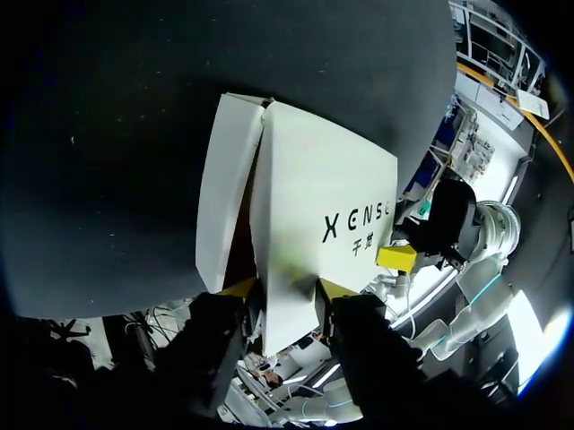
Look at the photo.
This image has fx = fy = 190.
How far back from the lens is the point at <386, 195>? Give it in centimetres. The camera is 17.6 cm from the point at <386, 195>.
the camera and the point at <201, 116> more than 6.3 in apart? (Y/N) N.
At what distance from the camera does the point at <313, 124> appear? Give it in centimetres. I'd estimate 9.3 cm.
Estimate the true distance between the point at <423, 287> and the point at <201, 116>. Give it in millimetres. About 5280 mm, straight-line.
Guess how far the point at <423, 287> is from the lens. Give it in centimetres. About 357.0 cm from the camera.
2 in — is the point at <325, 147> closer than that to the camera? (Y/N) N.
